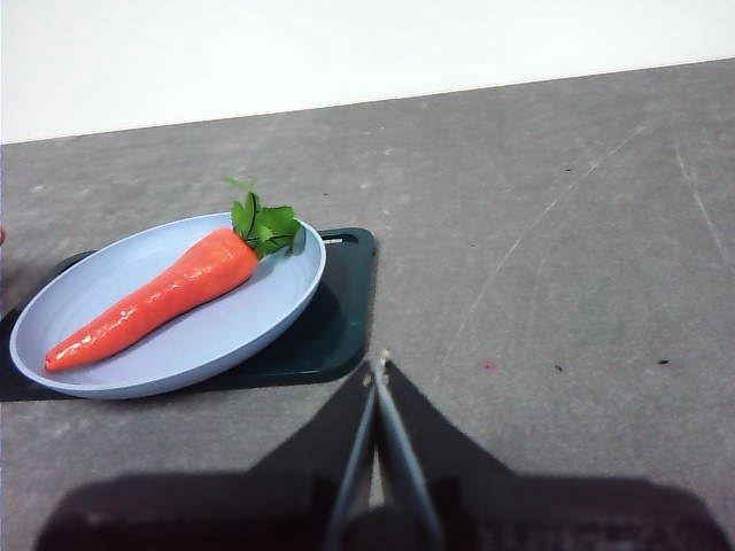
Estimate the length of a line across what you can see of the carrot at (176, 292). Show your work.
Actual size: about 15.8 cm
Edge pixels: (89, 363), (283, 206)
Size in the image = sqrt((283 - 89)^2 + (363 - 206)^2) = 250 px
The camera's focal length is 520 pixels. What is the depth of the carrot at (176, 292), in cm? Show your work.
Depth = focal length * actual size / size in the image = 520 * 15.8 / 250 = 32.9 cm
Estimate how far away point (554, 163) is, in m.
0.481
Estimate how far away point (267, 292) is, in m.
0.357
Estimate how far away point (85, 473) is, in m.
0.262
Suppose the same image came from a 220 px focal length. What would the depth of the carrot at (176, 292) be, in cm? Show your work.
Depth = focal length * actual size / size in the image = 220 * 15.8 / 250 = 13.9 cm
